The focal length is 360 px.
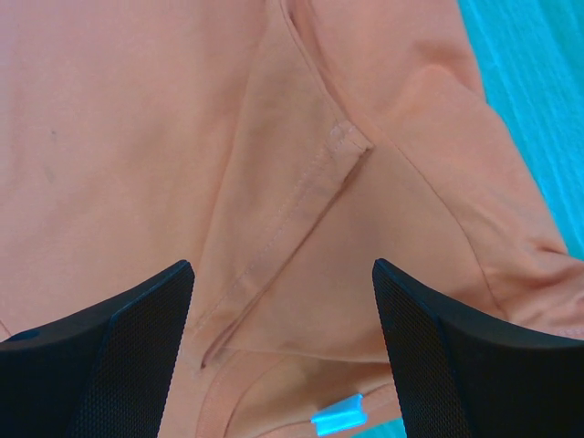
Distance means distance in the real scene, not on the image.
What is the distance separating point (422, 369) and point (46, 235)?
0.214m

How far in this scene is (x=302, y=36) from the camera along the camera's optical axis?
17.0 centimetres

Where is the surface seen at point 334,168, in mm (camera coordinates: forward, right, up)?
(179, 20, 26)

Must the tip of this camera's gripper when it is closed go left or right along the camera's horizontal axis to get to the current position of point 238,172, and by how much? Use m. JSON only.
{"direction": "left", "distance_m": 0.023}

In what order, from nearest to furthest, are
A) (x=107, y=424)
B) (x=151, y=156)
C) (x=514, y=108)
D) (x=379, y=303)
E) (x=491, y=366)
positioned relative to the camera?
(x=491, y=366)
(x=107, y=424)
(x=379, y=303)
(x=514, y=108)
(x=151, y=156)

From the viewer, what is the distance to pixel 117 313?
9.0 centimetres

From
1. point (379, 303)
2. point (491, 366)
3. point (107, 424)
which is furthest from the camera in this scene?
point (379, 303)

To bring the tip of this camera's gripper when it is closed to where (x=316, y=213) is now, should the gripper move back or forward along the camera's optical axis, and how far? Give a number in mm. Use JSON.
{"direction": "forward", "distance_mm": 37}

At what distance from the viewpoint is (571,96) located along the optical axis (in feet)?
0.534

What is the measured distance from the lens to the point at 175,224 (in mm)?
197

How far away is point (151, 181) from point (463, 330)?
0.555 ft

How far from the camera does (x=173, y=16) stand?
17.6 centimetres

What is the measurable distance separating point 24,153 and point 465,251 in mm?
244

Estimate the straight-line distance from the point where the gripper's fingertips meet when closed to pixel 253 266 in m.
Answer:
0.050

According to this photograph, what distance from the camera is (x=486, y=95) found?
0.548ft

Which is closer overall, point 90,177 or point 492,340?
point 492,340

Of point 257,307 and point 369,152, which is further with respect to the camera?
point 257,307

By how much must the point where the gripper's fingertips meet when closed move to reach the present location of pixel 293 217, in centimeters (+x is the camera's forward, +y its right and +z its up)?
(3.9, 0.5, 2.1)

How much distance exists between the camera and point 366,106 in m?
0.171

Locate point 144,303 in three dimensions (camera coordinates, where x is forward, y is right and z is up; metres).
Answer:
(0.103, -0.043, -0.023)

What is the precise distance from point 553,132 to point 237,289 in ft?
0.573

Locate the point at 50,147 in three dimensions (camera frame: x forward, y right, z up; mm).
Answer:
(197, -135, 41)

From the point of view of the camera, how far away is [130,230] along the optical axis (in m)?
0.201

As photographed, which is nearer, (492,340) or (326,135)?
(492,340)

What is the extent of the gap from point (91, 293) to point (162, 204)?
0.237 feet

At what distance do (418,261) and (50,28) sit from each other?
0.737 feet

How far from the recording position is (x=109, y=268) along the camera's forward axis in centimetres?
20.7
